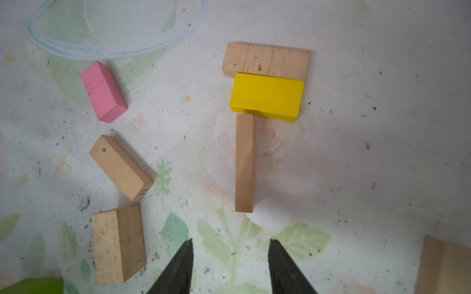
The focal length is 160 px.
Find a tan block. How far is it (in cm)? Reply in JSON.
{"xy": [130, 178], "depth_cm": 16.5}
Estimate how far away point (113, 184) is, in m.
0.187
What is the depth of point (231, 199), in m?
0.159
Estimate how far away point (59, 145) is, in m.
0.208
